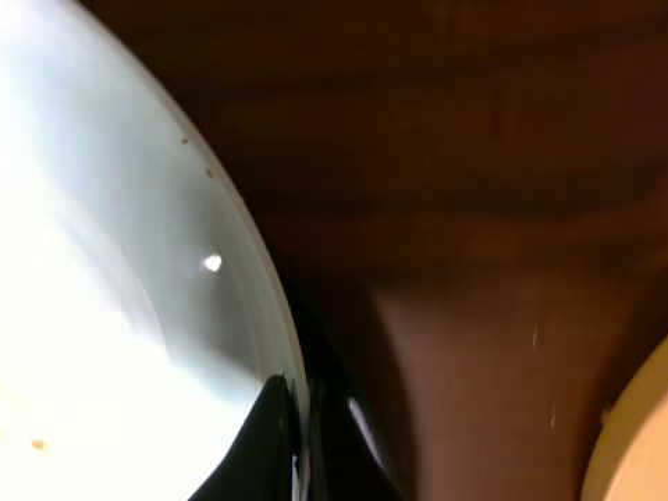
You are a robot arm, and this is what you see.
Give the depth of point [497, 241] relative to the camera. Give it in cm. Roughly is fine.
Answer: 11 cm.
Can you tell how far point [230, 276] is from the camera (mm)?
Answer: 105 mm.
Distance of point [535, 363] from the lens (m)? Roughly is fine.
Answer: 0.12 m.
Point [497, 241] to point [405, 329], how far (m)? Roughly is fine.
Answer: 0.03 m.
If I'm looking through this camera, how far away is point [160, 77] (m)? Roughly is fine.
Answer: 0.10 m.
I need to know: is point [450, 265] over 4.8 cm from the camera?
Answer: Yes.
